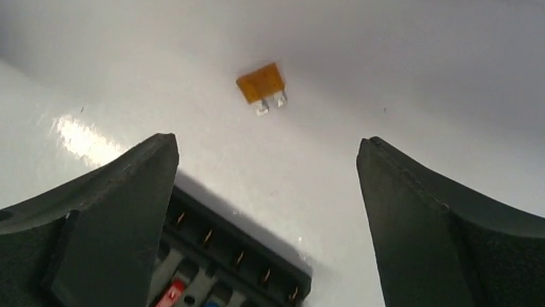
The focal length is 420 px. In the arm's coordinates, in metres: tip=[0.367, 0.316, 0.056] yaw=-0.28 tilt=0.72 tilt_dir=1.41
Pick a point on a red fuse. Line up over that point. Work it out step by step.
Red fuse: at (174, 291)
Where the gripper would land: (271, 120)
Gap right in the picture ≈ -0.037 m
Gap up in the picture ≈ -0.065 m
Picture right, in the arm's axes = (cos(yaw), sin(yaw)) = (cos(-0.28), sin(-0.28)) = (0.961, -0.276)
Picture up, in the arm's axes = (-sin(yaw), cos(yaw)) = (0.276, 0.961)
Move = gap right × picture right + gap up × picture up = -0.037 × (0.961, -0.276) + (-0.065) × (0.276, 0.961) = (-0.053, -0.052) m
New position = tip + move = (0.367, 0.316) + (-0.053, -0.052) = (0.314, 0.264) m
Distance to move = √((-0.053)² + (-0.052)²) = 0.074 m
Already lined up (within 0.02 m)? 0.074 ≥ 0.02, so no
